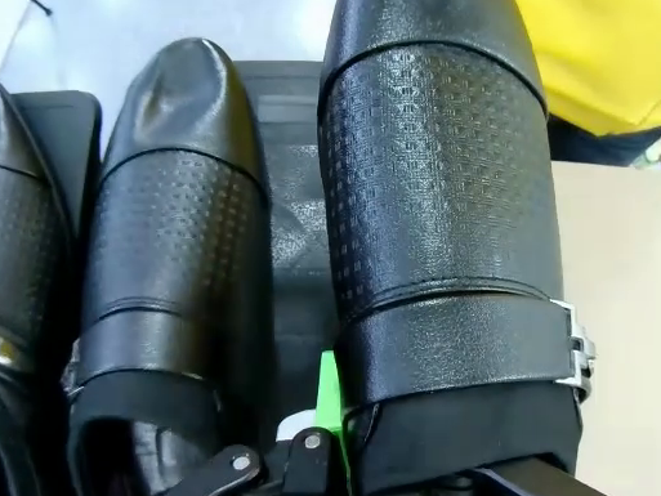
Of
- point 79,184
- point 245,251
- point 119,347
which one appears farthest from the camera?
point 79,184

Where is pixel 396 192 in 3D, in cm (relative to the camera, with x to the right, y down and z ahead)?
(1.5, -1.3, 10.7)

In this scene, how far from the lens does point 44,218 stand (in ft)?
0.659

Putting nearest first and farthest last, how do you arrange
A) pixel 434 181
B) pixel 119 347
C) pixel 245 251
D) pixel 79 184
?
pixel 434 181 → pixel 119 347 → pixel 245 251 → pixel 79 184

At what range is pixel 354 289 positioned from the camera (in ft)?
0.359

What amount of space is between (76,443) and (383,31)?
160 millimetres

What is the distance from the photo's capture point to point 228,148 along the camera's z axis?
195mm

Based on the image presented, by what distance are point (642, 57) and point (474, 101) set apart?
352mm

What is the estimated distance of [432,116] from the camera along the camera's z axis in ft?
0.356

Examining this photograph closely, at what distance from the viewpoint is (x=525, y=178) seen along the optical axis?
11.0 centimetres

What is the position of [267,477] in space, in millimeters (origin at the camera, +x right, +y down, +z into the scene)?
(-15, 52, 98)

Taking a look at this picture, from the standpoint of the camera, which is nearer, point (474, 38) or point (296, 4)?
point (474, 38)

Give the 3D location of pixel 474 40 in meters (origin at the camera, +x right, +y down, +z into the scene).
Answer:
(0.038, -0.056, 0.113)

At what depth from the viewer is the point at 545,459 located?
0.283 feet

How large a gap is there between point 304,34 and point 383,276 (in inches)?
58.15

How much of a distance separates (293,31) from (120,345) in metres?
1.462

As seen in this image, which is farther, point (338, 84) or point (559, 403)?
point (338, 84)

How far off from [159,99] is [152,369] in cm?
12.8

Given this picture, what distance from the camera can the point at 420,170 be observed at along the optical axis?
0.106 m

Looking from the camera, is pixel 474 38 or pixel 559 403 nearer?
pixel 559 403

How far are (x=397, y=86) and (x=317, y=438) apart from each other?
0.288 feet

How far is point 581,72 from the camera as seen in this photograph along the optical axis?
37.4 centimetres

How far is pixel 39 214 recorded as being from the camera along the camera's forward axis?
198mm
